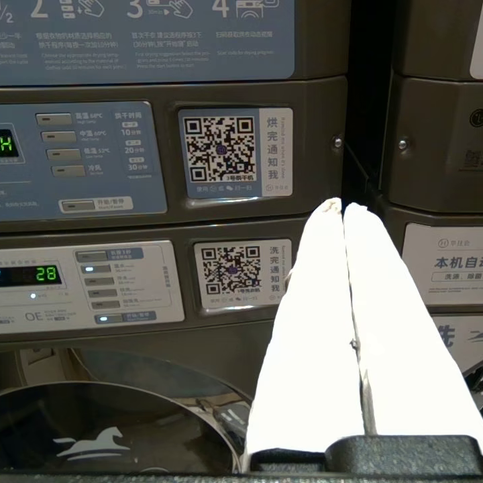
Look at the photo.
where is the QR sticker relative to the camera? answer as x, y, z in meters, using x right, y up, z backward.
(-0.074, 0.098, -0.396)
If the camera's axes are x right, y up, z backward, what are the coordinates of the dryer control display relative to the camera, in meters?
(-0.199, -0.040, -0.454)
